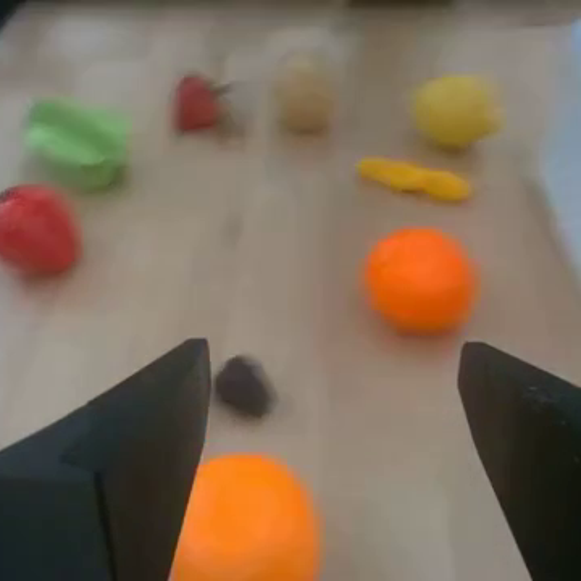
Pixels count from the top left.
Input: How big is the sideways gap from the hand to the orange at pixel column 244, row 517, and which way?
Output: Estimate: 23 mm left.
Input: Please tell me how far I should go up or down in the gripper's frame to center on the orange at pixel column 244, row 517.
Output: Move 68 mm down.
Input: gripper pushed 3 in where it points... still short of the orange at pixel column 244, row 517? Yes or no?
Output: no
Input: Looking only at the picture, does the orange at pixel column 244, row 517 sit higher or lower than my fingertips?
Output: In the picture, the orange at pixel column 244, row 517 appears lower than the fingertips.
